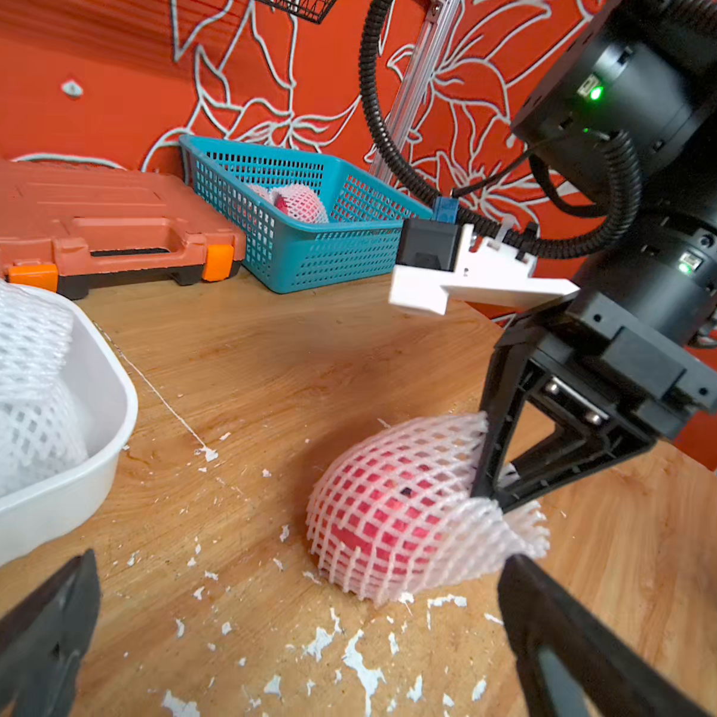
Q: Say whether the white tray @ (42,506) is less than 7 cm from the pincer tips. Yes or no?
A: No.
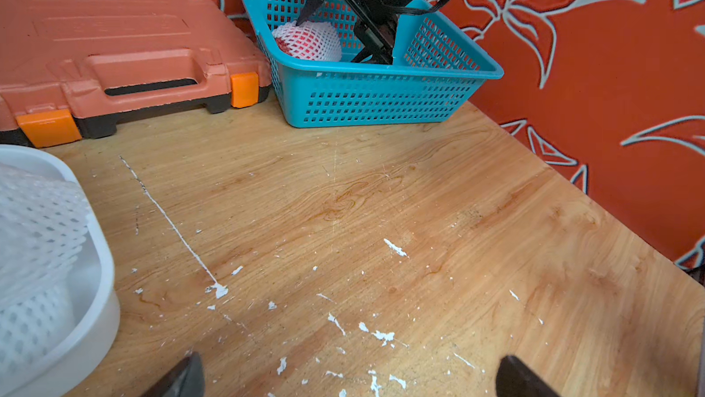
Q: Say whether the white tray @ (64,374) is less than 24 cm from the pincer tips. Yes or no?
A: Yes.
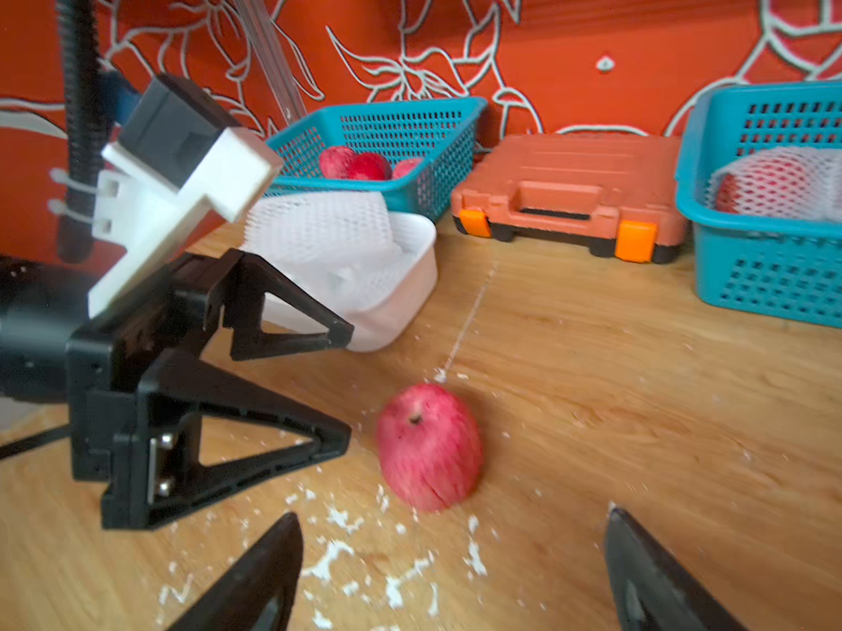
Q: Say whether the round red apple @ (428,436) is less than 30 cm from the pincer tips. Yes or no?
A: Yes.
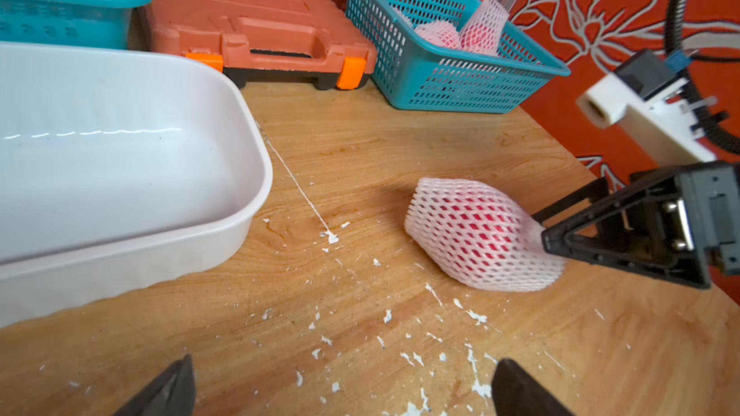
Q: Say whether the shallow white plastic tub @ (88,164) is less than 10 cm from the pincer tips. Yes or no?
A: No.
